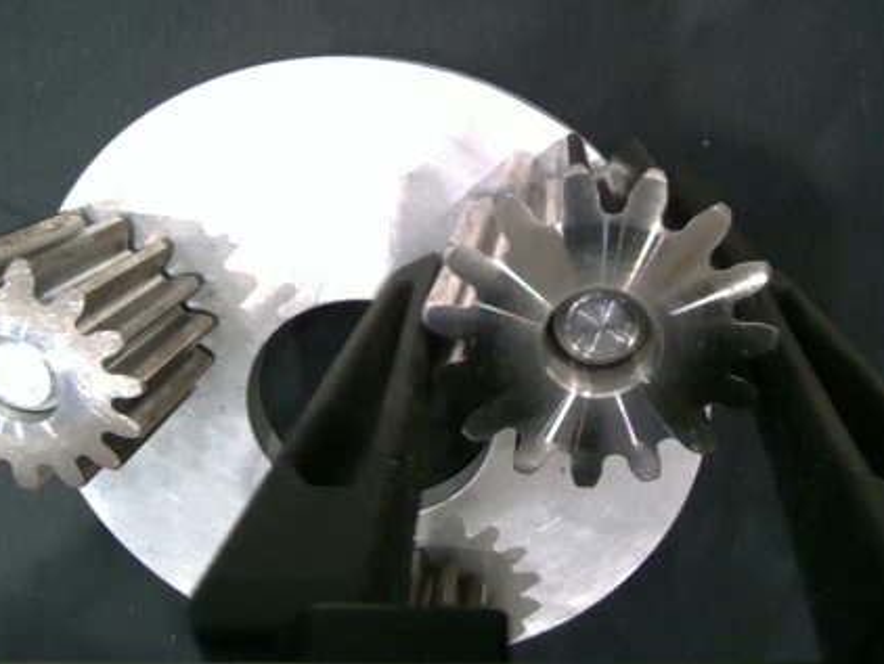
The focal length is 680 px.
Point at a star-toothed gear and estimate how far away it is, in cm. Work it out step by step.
Location: (49, 352)
Edges: (7, 235), (93, 474)
Size in pixels = √((93 - 7)² + (474 - 235)²) = 254 px
Real size ≈ 4.3 cm
Depth = focal length · real size / size in pixels = 680 · 4.3 / 254 = 11.5 cm
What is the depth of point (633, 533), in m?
0.147
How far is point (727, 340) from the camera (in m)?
0.096
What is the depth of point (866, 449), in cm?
8.6
